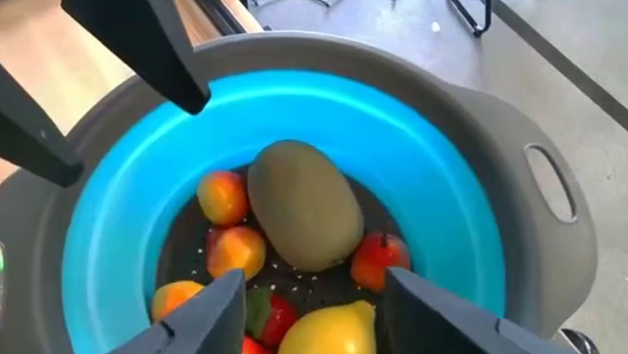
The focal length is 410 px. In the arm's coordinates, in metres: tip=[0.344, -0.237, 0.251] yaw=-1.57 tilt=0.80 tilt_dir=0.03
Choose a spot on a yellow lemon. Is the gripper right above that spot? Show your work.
Yellow lemon: at (327, 352)
Going straight down, the gripper lands at: (313, 331)
Gap right in the picture ≈ 0.006 m
Gap up in the picture ≈ -0.009 m
Picture right, in the arm's axes = (cos(yaw), sin(yaw)) = (cos(-1.57), sin(-1.57)) = (0.001, -1.000)
Picture up, in the arm's axes = (-sin(yaw), cos(yaw)) = (1.000, 0.001)
Move = gap right × picture right + gap up × picture up = 0.006 × (0.001, -1.000) + (-0.009) × (1.000, 0.001) = (-0.009, -0.006) m
New position = tip + move = (0.344, -0.237) + (-0.009, -0.006) = (0.335, -0.243) m
Length of the move = √((-0.009)² + (-0.006)²) = 0.011 m
Lined up (within 0.02 m)? 0.011 < 0.02, so yes
